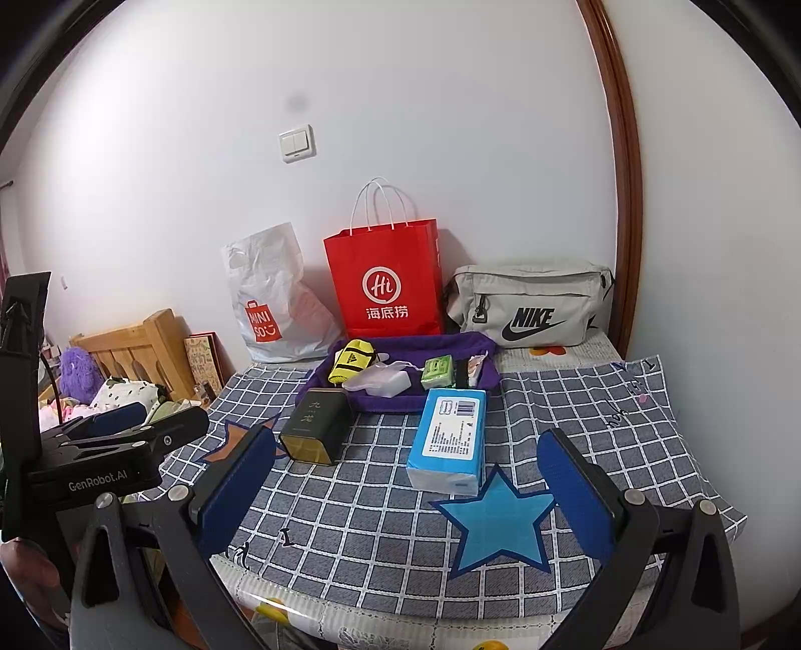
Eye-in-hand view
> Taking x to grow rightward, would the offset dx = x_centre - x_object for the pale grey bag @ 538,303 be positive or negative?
negative
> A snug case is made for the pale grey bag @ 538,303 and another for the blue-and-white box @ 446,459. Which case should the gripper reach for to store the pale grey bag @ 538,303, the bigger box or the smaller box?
the bigger box
